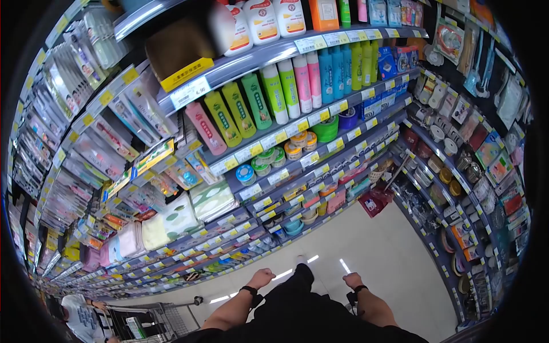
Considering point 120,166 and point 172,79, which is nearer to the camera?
point 172,79

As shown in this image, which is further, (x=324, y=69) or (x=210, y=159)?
(x=210, y=159)

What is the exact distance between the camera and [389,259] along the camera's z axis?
1.44 metres

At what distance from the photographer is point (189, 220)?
68.6 cm

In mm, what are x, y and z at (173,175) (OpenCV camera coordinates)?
(-359, 40, 585)

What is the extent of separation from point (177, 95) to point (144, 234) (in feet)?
2.65

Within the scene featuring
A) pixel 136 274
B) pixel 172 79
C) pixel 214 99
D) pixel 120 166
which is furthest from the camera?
pixel 136 274

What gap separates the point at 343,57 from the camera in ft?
1.46

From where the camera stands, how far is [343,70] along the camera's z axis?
1.551 feet

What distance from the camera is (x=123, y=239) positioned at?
643 mm

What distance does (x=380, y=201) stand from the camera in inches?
60.11

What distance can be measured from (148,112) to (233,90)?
0.812 ft

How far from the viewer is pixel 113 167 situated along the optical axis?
1.340 ft

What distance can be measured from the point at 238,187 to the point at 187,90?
438mm

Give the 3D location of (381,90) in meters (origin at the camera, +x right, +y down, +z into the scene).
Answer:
(0.499, -0.334, 0.623)

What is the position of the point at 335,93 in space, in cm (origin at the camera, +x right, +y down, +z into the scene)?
(22.0, -24.0, 53.1)

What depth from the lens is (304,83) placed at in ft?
1.48

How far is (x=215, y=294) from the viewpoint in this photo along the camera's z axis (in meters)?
1.46

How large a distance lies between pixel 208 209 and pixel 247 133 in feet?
1.25

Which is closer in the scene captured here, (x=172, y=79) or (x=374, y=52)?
(x=172, y=79)

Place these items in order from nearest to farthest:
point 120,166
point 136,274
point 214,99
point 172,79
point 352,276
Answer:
point 172,79, point 214,99, point 120,166, point 352,276, point 136,274

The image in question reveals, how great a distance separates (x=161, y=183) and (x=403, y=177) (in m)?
1.98

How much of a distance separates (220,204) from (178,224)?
231 millimetres
